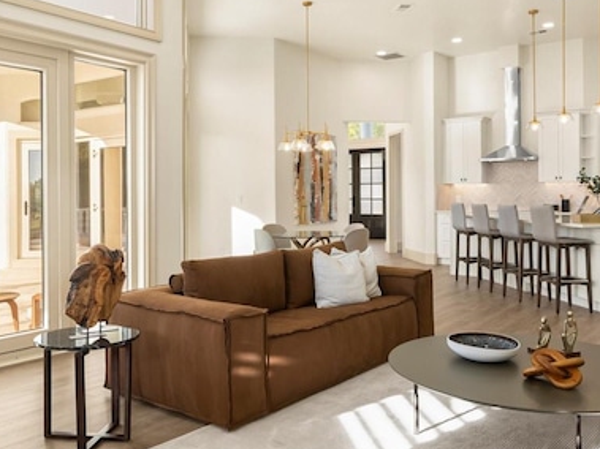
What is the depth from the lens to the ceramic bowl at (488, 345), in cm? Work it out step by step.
Edges: (445, 340), (521, 348)
Real size across the view ≈ 39.1 cm
Size in the image = √((521 − 445)² + (348 − 340)²) = 76 px
Focal length ≈ 600 px
Depth = focal length × real size / size in the image = 600 × 39.1 / 76 = 308.7 cm
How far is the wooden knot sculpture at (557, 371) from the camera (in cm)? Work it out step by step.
Edges: (525, 368), (581, 383)
Real size across the view ≈ 25.9 cm
Size in the image = √((581 − 525)² + (383 − 368)²) = 58 px
Depth = focal length × real size / size in the image = 600 × 25.9 / 58 = 267.9 cm
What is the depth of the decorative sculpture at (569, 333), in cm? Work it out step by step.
Edges: (569, 310), (569, 356)
Real size across the view ≈ 22.6 cm
Size in the image = 356 − 310 = 46 px
Depth = focal length × real size / size in the image = 600 × 22.6 / 46 = 294.8 cm
